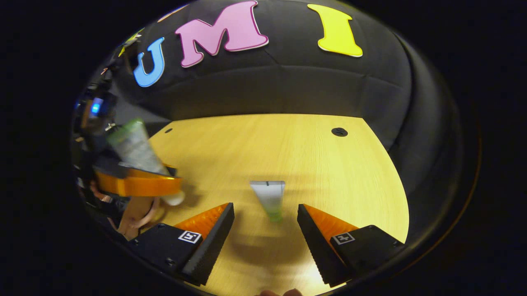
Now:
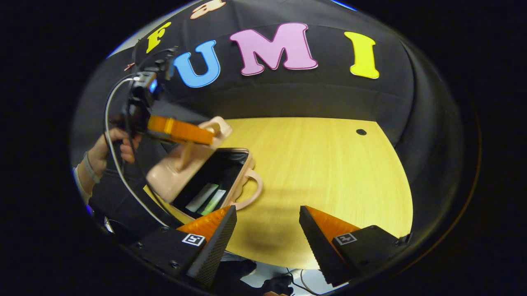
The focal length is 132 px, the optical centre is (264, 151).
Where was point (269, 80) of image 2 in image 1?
[211, 69]
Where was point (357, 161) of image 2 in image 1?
[323, 183]
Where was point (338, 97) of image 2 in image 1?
[304, 83]
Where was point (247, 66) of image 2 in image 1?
[187, 57]
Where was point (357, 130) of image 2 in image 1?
[333, 130]
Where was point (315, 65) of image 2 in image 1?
[265, 41]
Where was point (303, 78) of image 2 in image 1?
[252, 61]
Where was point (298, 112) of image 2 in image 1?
[252, 108]
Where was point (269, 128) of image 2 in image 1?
[212, 129]
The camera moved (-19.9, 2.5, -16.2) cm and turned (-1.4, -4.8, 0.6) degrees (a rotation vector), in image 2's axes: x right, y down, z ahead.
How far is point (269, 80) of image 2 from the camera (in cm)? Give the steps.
Match in image 1: (211, 69)
Lens distortion: too large to triangulate
Depth ≈ 55.1 cm
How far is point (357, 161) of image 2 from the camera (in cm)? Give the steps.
Match in image 1: (323, 183)
Lens distortion: too large to triangulate
Depth ≈ 39.7 cm
